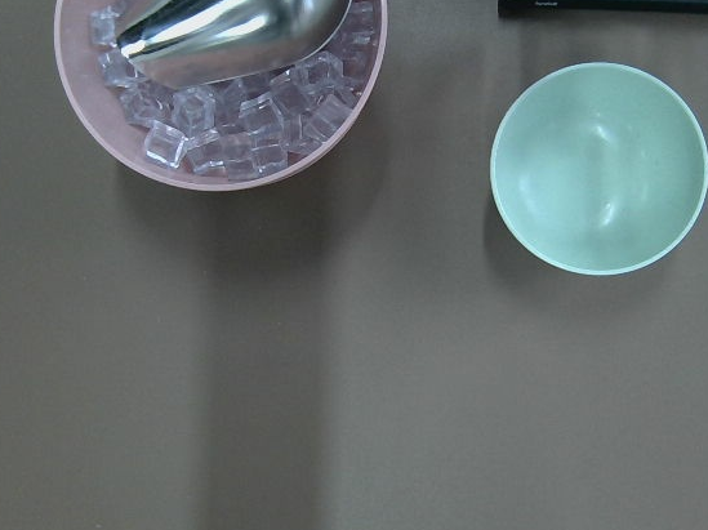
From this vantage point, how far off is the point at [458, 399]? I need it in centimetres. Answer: Around 42.8 cm
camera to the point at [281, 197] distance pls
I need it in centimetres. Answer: Around 44.4 cm
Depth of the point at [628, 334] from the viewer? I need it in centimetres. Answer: Around 42.0 cm
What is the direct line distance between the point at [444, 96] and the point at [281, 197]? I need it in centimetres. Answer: Around 14.2 cm
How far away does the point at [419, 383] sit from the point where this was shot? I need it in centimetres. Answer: Around 43.1 cm
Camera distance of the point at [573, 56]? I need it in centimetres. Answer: Around 43.1 cm
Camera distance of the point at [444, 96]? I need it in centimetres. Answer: Around 43.7 cm
